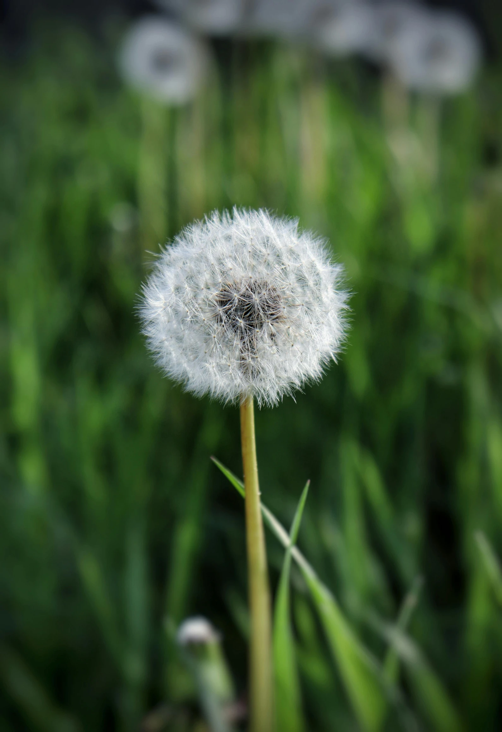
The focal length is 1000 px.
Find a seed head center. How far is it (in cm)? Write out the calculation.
Location: (248, 307)
Endpoints: (216, 315), (281, 299)
Size in the image = √((281 − 216)² + (315 − 299)²) = 67 px
Physical size ≈ 1.4 cm
Distance from the camera = focal length × physical size ÷ size in the image = 1000 × 1.4 ÷ 67 = 20.9 cm
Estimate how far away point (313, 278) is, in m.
0.215
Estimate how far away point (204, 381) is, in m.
0.203
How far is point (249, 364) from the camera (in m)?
0.201
